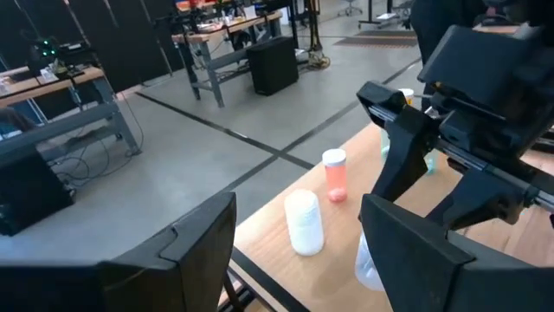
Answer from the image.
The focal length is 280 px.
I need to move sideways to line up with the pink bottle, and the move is 5 cm to the right.
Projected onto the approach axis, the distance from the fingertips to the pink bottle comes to 19 cm.
